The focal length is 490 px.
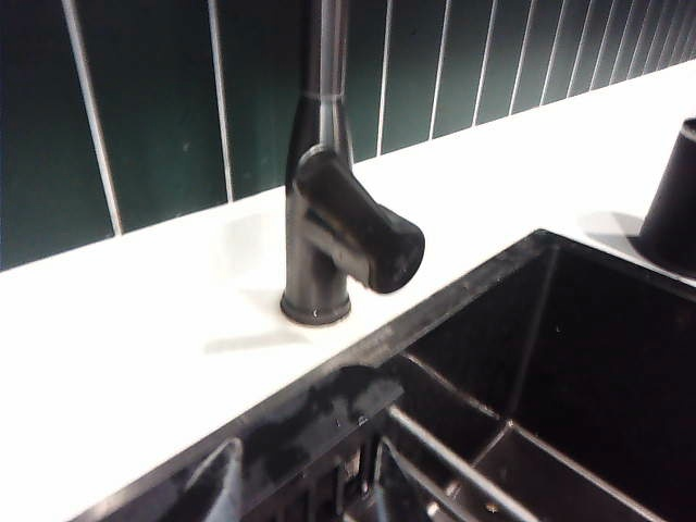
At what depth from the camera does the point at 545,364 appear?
468 mm

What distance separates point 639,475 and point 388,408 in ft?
1.022

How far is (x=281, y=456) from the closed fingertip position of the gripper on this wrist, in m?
0.147

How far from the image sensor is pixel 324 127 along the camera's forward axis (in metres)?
0.268

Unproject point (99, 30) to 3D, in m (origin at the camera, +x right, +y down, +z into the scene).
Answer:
(-0.130, -0.117, 0.250)

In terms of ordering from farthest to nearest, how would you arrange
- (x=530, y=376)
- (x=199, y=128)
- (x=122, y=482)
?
(x=530, y=376) > (x=199, y=128) > (x=122, y=482)

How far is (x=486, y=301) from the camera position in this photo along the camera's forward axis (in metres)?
0.372

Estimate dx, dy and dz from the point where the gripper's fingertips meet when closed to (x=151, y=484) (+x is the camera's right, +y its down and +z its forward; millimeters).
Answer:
(-80, 59, 122)

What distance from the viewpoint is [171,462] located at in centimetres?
22.7

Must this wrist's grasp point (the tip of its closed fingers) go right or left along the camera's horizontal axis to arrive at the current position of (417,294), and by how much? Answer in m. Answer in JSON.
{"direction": "right", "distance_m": 0.053}

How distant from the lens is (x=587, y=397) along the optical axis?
45.1 cm

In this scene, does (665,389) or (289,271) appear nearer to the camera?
(289,271)

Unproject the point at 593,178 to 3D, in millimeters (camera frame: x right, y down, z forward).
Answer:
(280, -99, 588)

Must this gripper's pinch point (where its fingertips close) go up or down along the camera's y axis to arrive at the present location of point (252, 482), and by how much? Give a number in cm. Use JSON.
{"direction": "down", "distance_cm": 5.9}

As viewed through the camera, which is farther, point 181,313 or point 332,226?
point 181,313

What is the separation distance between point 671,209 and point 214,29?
365mm

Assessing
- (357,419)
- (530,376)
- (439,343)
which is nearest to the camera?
(357,419)

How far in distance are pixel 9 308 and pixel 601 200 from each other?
530mm

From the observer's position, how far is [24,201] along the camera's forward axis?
25.6 centimetres

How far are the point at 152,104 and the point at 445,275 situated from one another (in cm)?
23.7

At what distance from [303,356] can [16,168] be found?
18.0cm

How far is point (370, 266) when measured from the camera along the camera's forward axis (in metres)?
0.248

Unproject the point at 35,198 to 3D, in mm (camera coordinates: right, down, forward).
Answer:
(-168, -33, 259)

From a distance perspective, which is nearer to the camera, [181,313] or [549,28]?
[181,313]

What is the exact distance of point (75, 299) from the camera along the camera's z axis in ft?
0.919

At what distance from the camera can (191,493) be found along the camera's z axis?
8.0cm

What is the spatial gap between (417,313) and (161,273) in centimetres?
16.9
